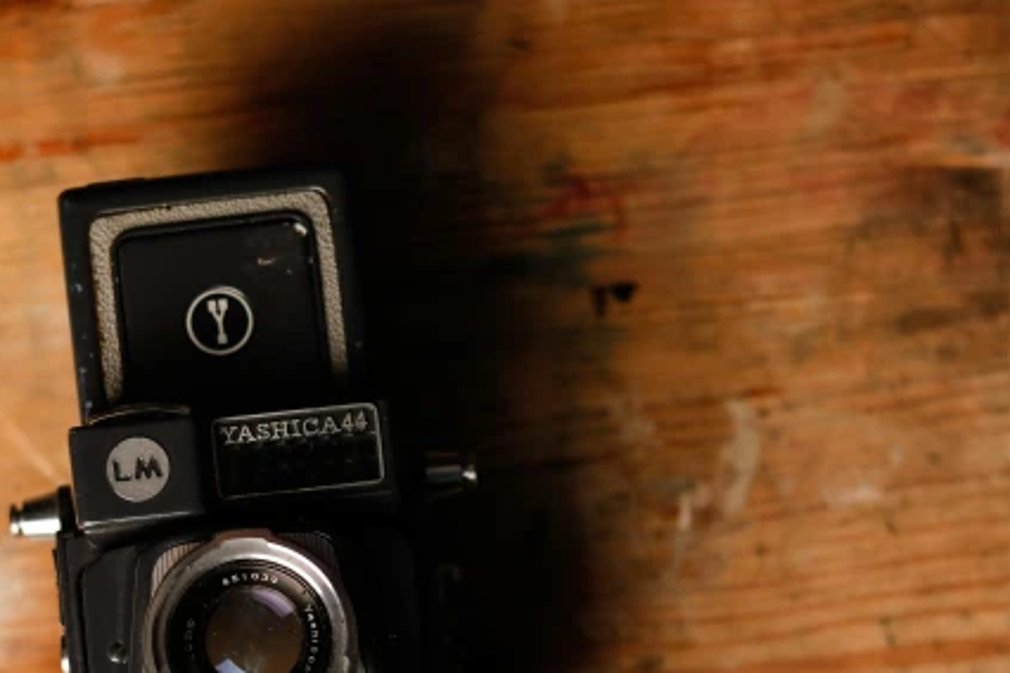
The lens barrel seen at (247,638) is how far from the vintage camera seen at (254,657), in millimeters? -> I'd say 4 mm.
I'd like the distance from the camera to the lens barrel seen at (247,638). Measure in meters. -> Somewhere near 0.353 m.
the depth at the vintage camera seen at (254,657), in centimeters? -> That's 35.3 cm.
